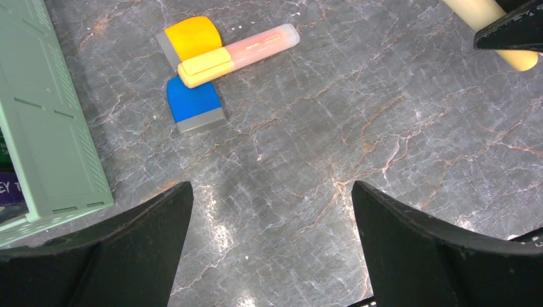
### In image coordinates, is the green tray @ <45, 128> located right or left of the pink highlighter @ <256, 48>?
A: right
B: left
B: left

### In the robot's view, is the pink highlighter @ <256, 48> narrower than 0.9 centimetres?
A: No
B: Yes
A: No

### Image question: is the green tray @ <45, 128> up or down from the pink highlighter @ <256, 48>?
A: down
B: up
A: down

